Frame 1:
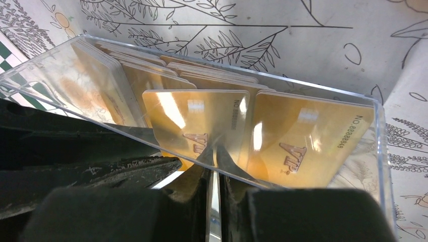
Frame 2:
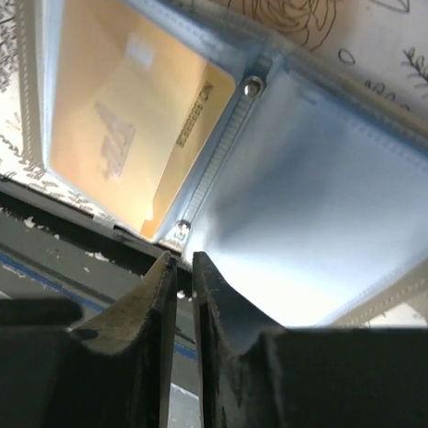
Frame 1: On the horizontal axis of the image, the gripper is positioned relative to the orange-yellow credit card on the left.
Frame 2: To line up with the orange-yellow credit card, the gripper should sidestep left.
